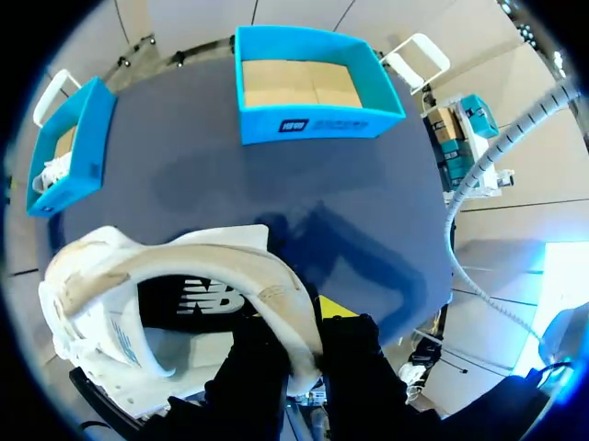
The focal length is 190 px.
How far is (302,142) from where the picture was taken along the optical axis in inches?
17.20

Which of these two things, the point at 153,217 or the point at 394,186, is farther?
the point at 394,186

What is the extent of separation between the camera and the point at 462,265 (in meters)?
1.483

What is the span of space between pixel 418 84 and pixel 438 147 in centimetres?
60.9

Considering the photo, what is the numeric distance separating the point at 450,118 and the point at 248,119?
1629mm

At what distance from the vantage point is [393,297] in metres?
0.510

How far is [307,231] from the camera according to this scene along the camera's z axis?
436mm

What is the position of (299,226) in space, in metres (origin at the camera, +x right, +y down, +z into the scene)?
(-0.016, 0.001, 0.430)

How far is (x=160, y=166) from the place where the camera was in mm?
334

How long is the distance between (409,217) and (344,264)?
10.24 inches

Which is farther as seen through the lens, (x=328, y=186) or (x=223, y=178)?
(x=328, y=186)

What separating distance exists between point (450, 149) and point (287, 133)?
4.768 ft

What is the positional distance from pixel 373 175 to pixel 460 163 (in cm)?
121.9

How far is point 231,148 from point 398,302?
2.058ft

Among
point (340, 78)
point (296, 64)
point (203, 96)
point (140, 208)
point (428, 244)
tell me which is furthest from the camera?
point (428, 244)

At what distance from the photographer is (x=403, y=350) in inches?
60.66

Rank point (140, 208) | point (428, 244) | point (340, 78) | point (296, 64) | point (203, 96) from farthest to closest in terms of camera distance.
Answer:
point (428, 244) → point (340, 78) → point (296, 64) → point (203, 96) → point (140, 208)

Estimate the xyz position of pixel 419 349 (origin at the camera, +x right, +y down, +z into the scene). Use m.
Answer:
(1.235, 1.360, 1.542)

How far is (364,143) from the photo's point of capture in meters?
0.492

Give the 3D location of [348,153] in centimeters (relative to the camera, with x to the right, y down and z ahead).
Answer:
(10.8, -18.9, 47.4)

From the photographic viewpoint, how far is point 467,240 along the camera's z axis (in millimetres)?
1459

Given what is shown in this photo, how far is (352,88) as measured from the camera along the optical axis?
486mm
